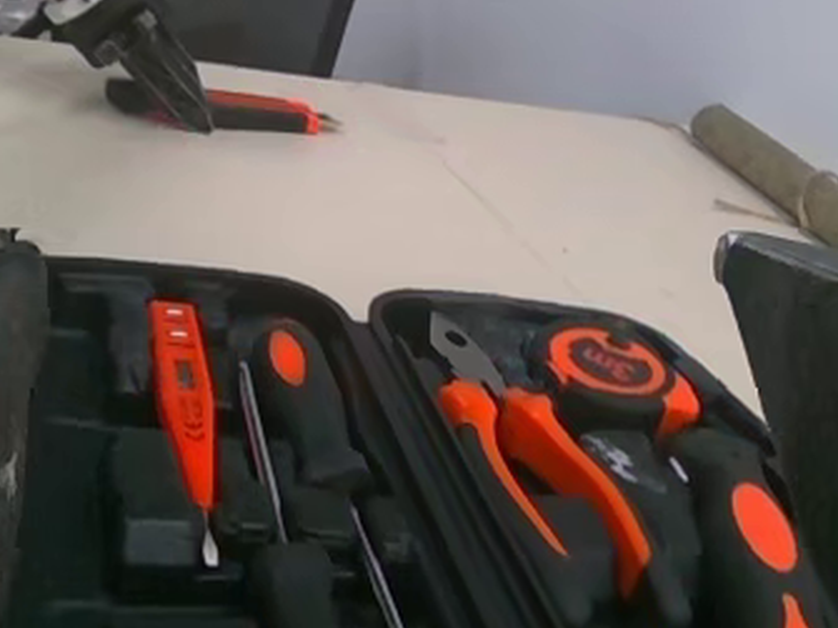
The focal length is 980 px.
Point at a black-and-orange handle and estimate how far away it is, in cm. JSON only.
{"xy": [293, 374], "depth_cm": 33.1}
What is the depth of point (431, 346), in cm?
37.4
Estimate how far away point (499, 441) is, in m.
0.341
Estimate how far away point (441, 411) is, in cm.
32.1
